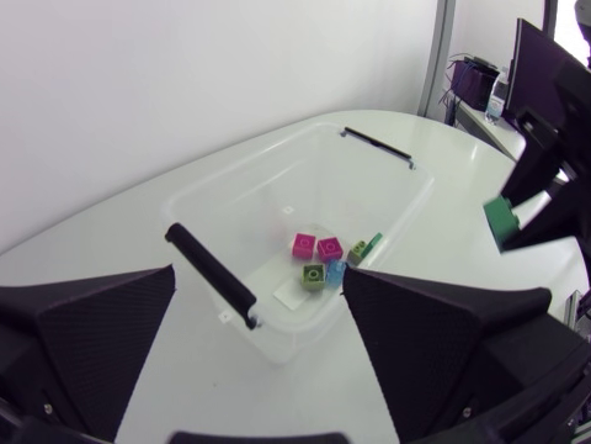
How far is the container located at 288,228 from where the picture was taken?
approx. 17.4 in
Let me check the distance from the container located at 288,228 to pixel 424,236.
approx. 10.4 in
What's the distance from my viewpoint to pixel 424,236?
approx. 19.5 in
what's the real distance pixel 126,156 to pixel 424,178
approx. 21.6 in
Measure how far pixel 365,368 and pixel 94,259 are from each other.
approx. 18.1 in
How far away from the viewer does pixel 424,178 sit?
approx. 12.8 in
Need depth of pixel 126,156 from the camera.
approx. 19.4 in
